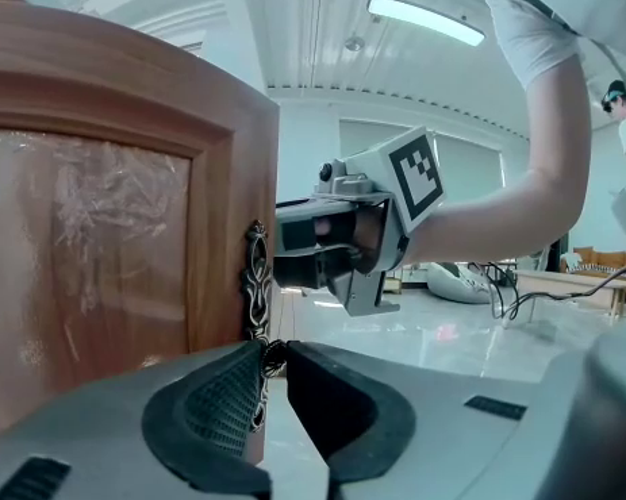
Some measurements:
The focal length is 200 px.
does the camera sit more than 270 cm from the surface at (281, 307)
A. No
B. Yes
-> A
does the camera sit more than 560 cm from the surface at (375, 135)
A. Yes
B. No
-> B
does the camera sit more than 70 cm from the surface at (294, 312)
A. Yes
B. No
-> A
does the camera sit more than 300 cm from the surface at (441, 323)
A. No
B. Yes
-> A
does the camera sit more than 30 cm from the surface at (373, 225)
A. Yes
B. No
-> B
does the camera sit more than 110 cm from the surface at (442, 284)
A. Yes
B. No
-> A
